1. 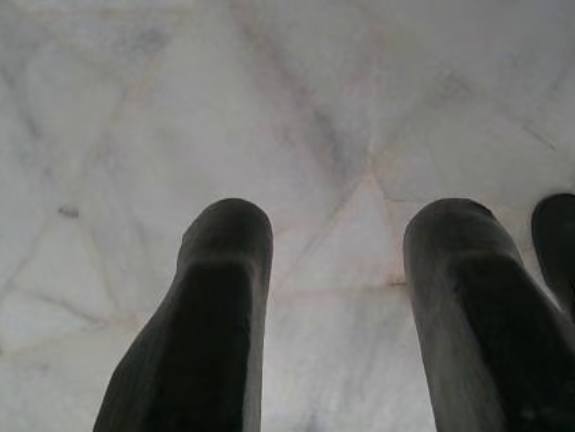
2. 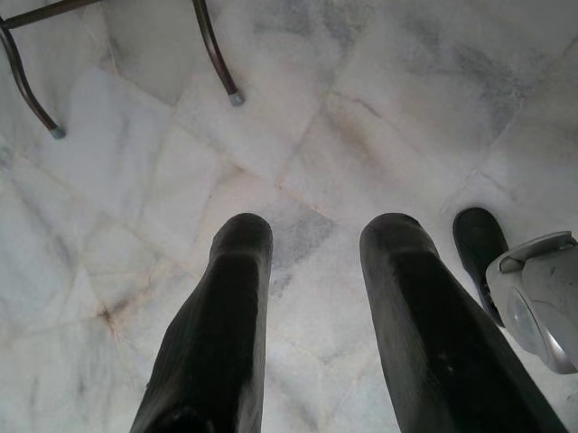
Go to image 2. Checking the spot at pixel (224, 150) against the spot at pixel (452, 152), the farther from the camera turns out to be the spot at pixel (224, 150).
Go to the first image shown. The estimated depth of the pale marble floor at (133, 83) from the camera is 696mm.
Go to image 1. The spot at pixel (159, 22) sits 681mm from the camera.
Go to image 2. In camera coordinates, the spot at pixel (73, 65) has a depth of 824mm.
